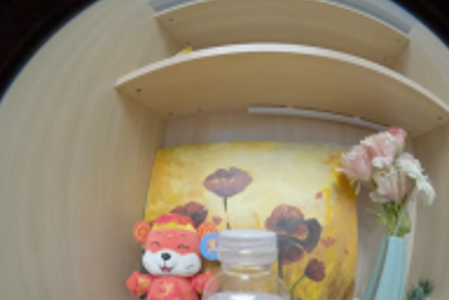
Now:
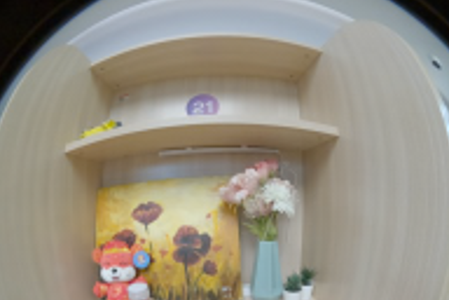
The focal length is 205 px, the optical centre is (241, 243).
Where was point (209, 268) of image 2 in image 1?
[314, 270]
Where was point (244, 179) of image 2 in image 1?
[381, 142]
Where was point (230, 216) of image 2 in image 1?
[347, 200]
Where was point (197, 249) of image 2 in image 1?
[301, 241]
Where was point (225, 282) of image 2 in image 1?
[333, 293]
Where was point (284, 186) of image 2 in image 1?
[415, 166]
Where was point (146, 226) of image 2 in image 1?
[224, 199]
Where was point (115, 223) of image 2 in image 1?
[177, 194]
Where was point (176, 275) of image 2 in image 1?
hidden
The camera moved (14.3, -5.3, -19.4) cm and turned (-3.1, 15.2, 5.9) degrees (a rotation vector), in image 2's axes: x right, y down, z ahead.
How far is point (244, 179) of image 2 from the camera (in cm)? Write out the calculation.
Match in image 1: (381, 142)
Lens distortion: too large to triangulate
Depth by eye ≈ 49.5 cm
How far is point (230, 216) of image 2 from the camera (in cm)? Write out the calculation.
Match in image 1: (347, 200)
Lens distortion: too large to triangulate
Depth by eye ≈ 63.3 cm
